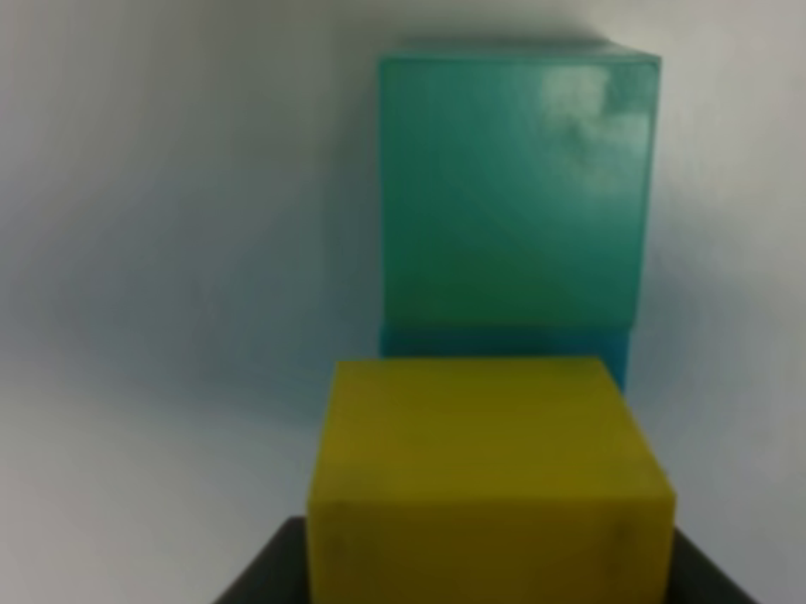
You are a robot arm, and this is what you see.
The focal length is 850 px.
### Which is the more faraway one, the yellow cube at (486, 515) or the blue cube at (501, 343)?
The blue cube

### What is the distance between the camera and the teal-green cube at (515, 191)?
13.8cm

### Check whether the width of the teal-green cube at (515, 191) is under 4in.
Yes

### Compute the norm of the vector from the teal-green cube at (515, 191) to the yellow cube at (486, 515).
5.9cm

